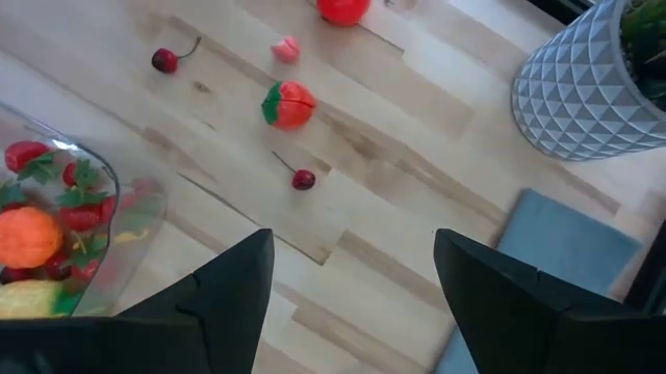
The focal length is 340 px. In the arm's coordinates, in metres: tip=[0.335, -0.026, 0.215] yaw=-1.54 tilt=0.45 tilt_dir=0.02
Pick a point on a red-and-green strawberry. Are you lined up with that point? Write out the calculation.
Red-and-green strawberry: at (289, 103)
Going straight down, the gripper lands at: (340, 226)
Error right in the picture ≈ -0.046 m
Error up in the picture ≈ 0.109 m
Picture right, in the arm's axes = (cos(yaw), sin(yaw)) = (cos(-1.54), sin(-1.54)) = (0.031, -1.000)
Picture up, in the arm's axes = (-sin(yaw), cos(yaw)) = (1.000, 0.031)
Move = error right × picture right + error up × picture up = -0.046 × (0.031, -1.000) + 0.109 × (1.000, 0.031) = (0.108, 0.049) m
Target = tip + move = (0.335, -0.026) + (0.108, 0.049) = (0.443, 0.023) m
Length of the move = √(0.108² + 0.049²) = 0.119 m
Lined up (within 0.02 m)? 0.119 ≥ 0.02, so no
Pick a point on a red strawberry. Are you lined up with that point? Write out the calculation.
Red strawberry: at (81, 217)
Going straight down, the gripper lands at: (340, 226)
Error right in the picture ≈ -0.226 m
Error up in the picture ≈ 0.007 m
Picture right, in the arm's axes = (cos(yaw), sin(yaw)) = (cos(-1.54), sin(-1.54)) = (0.031, -1.000)
Picture up, in the arm's axes = (-sin(yaw), cos(yaw)) = (1.000, 0.031)
Move = error right × picture right + error up × picture up = -0.226 × (0.031, -1.000) + 0.007 × (1.000, 0.031) = (0.000, 0.226) m
Target = tip + move = (0.335, -0.026) + (0.000, 0.226) = (0.335, 0.200) m
Length of the move = √(0.000² + 0.226²) = 0.226 m
Lined up (within 0.02 m)? 0.226 ≥ 0.02, so no
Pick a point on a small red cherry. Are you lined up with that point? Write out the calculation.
Small red cherry: at (19, 273)
Going straight down, the gripper lands at: (340, 226)
Error right in the picture ≈ -0.276 m
Error up in the picture ≈ -0.042 m
Picture right, in the arm's axes = (cos(yaw), sin(yaw)) = (cos(-1.54), sin(-1.54)) = (0.031, -1.000)
Picture up, in the arm's axes = (-sin(yaw), cos(yaw)) = (1.000, 0.031)
Move = error right × picture right + error up × picture up = -0.276 × (0.031, -1.000) + (-0.042) × (1.000, 0.031) = (-0.051, 0.275) m
Target = tip + move = (0.335, -0.026) + (-0.051, 0.275) = (0.284, 0.249) m
Length of the move = √((-0.051)² + 0.275²) = 0.280 m
Lined up (within 0.02 m)? 0.280 ≥ 0.02, so no
